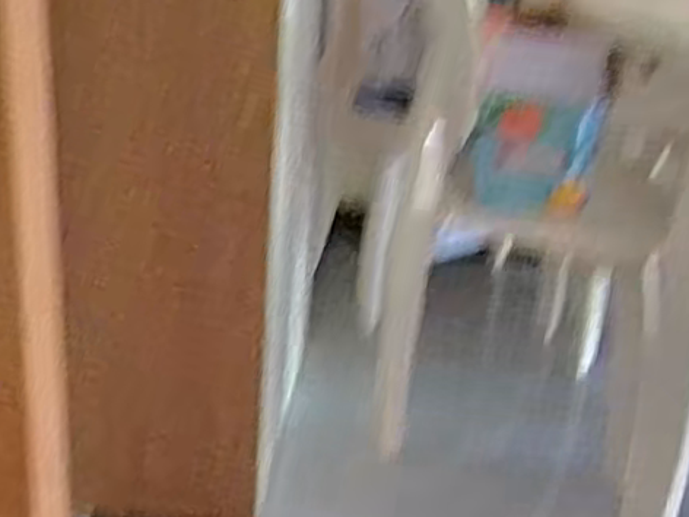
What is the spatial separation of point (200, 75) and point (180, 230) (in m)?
0.183

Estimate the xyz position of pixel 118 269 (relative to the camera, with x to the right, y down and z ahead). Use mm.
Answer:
(-261, 13, 1150)

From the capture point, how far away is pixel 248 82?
3.712 ft

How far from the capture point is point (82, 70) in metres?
1.075

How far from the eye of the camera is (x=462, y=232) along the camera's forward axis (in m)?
1.530

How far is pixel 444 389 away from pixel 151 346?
1.205 meters

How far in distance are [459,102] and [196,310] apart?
20.77 inches

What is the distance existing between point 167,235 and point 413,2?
0.794m

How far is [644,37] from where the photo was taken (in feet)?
4.393

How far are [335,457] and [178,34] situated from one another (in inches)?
32.16

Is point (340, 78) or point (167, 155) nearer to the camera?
point (167, 155)

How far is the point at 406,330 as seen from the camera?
1.547 m

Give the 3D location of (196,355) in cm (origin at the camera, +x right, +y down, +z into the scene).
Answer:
(-18.2, 12.0, 122.2)

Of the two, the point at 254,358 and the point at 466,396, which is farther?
the point at 466,396

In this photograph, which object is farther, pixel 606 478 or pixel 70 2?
pixel 606 478

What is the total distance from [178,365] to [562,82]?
0.671 m

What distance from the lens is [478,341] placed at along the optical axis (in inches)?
87.66

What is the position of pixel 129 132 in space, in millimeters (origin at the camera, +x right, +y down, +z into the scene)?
(-239, -141, 1106)

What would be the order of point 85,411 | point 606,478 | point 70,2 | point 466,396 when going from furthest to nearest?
point 466,396 > point 606,478 > point 85,411 > point 70,2

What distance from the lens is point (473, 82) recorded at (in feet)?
4.741

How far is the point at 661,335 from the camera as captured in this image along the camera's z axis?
1399 mm

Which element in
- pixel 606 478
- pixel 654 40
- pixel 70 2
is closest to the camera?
pixel 70 2

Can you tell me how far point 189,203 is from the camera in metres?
1.159
